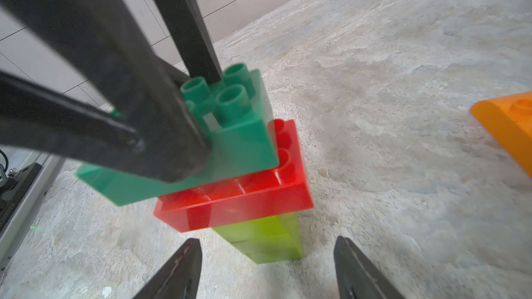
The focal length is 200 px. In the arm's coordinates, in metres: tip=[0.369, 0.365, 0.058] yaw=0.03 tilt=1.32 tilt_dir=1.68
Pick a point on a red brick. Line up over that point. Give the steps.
Red brick: pixel (252, 202)
Where the gripper would land: (267, 245)
Error right in the picture ≈ 0.005 m (measured in the arm's xy plane; from this camera angle, the point appears left of the landing spot)
Error up in the picture ≈ 0.002 m
Picture right, in the arm's axes = (cos(yaw), sin(yaw)) = (cos(0.03), sin(0.03)) = (1.000, 0.030)
Picture up, in the arm's axes = (-sin(yaw), cos(yaw)) = (-0.030, 1.000)
Move = error right × picture right + error up × picture up = 0.005 × (1.000, 0.030) + 0.002 × (-0.030, 1.000) = (0.005, 0.002) m
New position = tip + move = (0.369, 0.365) + (0.005, 0.002) = (0.374, 0.367) m
Length of the move = √(0.005² + 0.002²) = 0.005 m
Lined up to begin with (within 0.02 m)? 0.005 < 0.02, so yes
